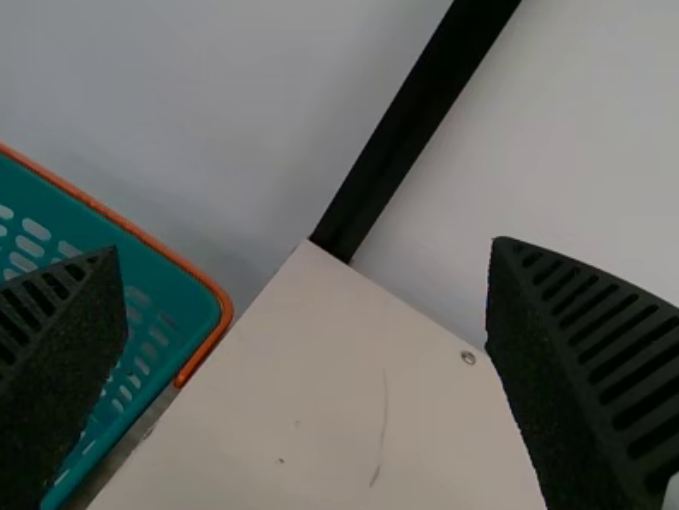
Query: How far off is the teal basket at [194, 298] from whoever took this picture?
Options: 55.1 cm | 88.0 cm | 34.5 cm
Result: 55.1 cm
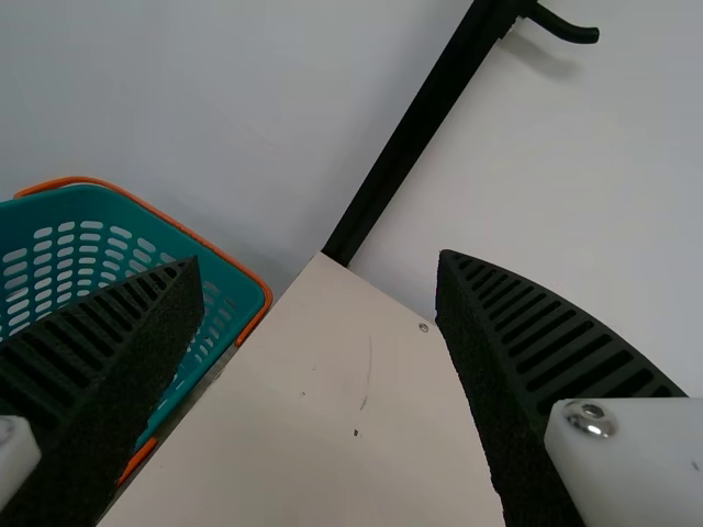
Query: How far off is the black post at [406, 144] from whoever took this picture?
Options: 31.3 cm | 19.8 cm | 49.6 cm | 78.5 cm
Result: 49.6 cm
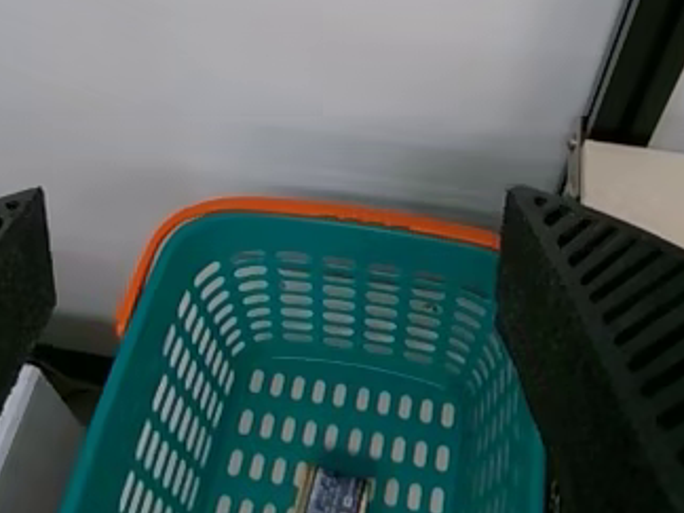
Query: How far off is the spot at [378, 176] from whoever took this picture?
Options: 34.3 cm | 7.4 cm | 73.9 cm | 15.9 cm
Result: 73.9 cm
